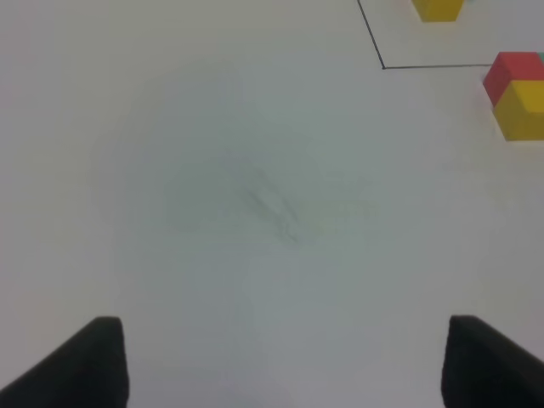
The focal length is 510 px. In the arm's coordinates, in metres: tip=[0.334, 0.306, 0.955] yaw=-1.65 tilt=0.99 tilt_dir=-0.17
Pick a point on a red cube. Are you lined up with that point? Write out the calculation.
Red cube: at (514, 70)
Spot straight below the gripper: below the picture
Error right in the picture ≈ 0.220 m
Error up in the picture ≈ 0.290 m
Picture right, in the arm's axes = (cos(yaw), sin(yaw)) = (cos(-1.65), sin(-1.65)) = (-0.079, -0.997)
Picture up, in the arm's axes = (-sin(yaw), cos(yaw)) = (0.997, -0.079)
Move = error right × picture right + error up × picture up = 0.220 × (-0.079, -0.997) + 0.290 × (0.997, -0.079) = (0.272, -0.242) m
Target = tip + move = (0.334, 0.306) + (0.272, -0.242) = (0.606, 0.064) m
Length of the move = √(0.272² + (-0.242)²) = 0.364 m
Lined up (within 0.02 m)? 0.364 ≥ 0.02, so no
